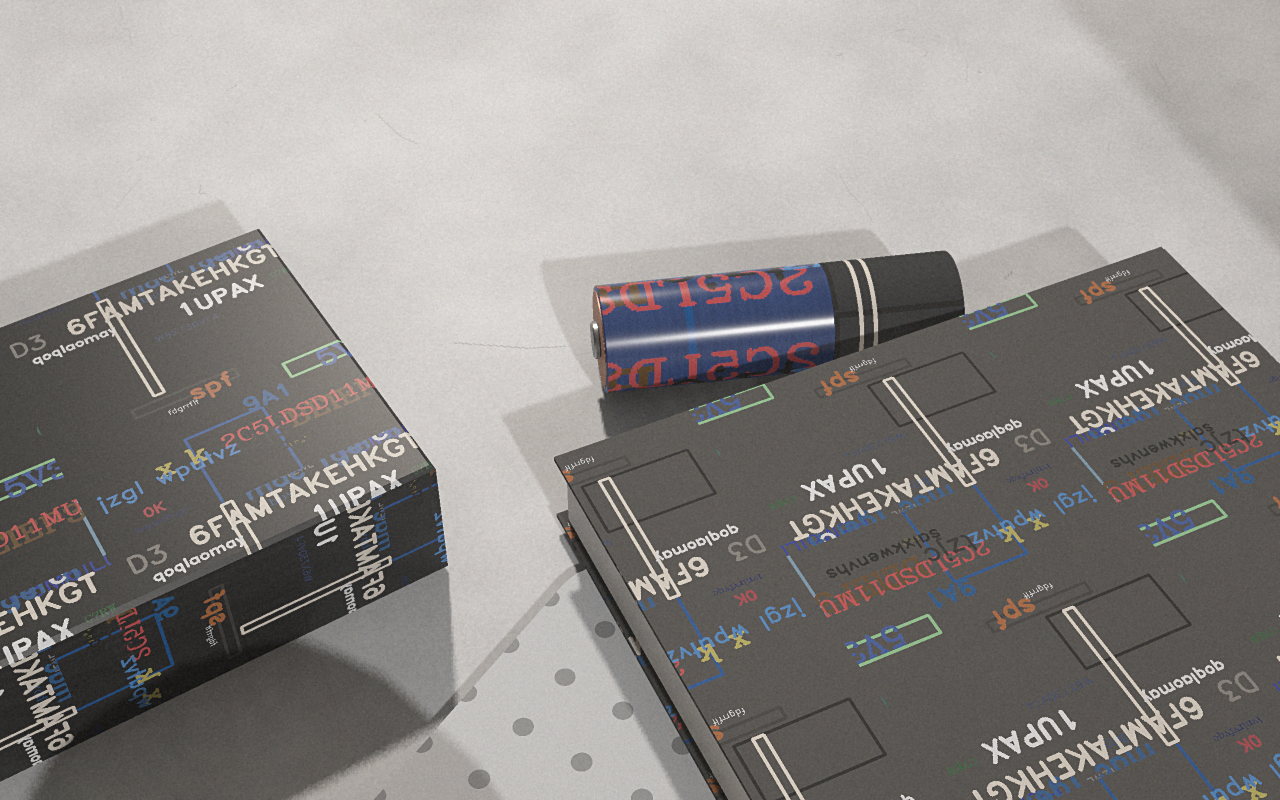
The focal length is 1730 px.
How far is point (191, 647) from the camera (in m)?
0.285
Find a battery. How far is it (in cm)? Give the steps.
Pixel: (765, 318)
Edges: (591, 340), (963, 300)
Apparent span = sqrt((963 - 591)**2 + (340 - 300)**2) = 374 px
Actual span ~ 7.2 cm
Depth = focal length * actual span / apparent span = 1730 * 7.2 / 374 = 33.3 cm
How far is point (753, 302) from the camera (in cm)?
32.9
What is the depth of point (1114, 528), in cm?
29.3
